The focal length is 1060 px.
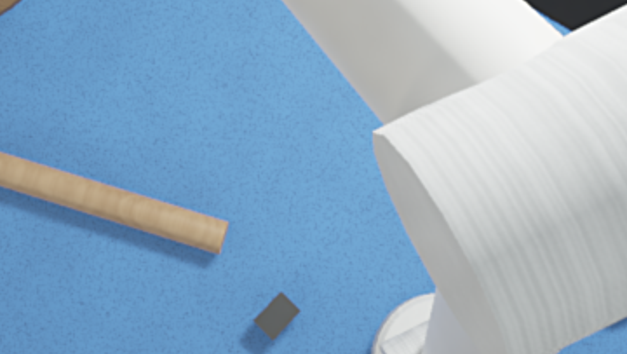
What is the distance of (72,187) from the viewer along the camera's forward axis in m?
0.778

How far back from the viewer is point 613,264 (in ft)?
0.902

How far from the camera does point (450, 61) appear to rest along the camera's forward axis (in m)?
0.307

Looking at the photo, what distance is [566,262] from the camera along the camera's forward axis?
27.2 centimetres

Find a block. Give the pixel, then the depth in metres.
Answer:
[276,316], 0.775 metres

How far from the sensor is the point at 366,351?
2.611ft

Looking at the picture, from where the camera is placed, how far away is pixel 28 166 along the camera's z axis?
0.781m

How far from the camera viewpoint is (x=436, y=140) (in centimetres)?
28.1

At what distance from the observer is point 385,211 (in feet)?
2.653
